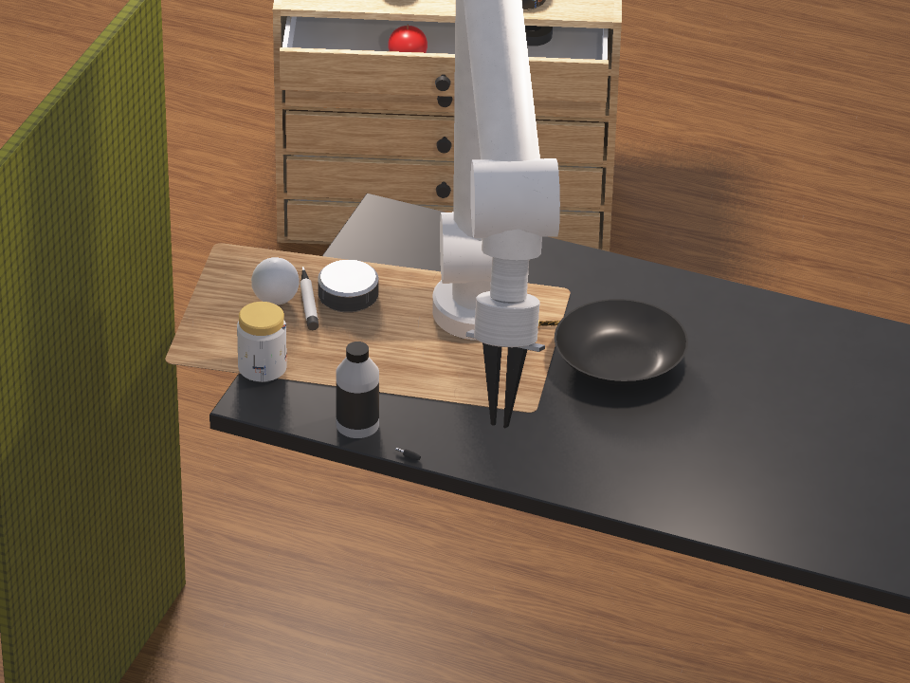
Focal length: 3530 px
what depth is the spot at 439,302 at
In feet, please. Answer in JSON. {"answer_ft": 16.1}
Report the depth value at the bowl at 621,341. In feet, please. Answer in JSON. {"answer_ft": 16.0}
Camera distance of the can at 348,286, in feet? Answer in JSON. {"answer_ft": 16.1}
The spot at 475,187: more than 27 feet from the lens or not? Answer in JSON. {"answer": false}
Please tell me the depth of the bottle at 357,393 as seen from the camera. In feet, please. Answer in JSON. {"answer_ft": 15.3}
